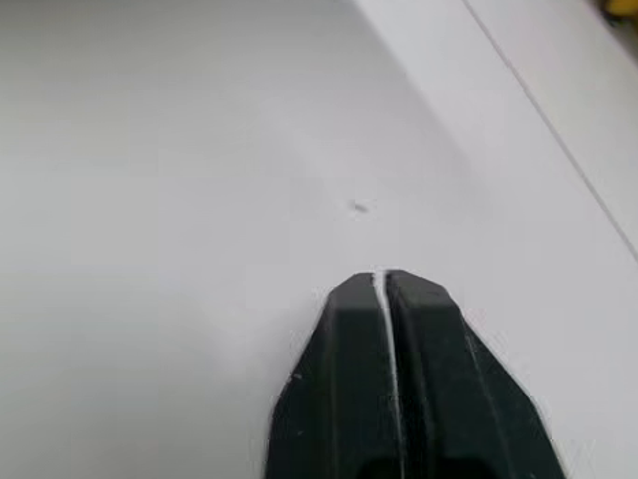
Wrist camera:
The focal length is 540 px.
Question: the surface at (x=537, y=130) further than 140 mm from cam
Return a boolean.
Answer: true

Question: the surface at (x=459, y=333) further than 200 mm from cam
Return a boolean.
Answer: false

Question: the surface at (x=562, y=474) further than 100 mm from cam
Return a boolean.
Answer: false

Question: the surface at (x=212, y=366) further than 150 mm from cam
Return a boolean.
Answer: false

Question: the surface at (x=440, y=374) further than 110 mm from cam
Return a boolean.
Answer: false

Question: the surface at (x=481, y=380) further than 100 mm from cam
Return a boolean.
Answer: false

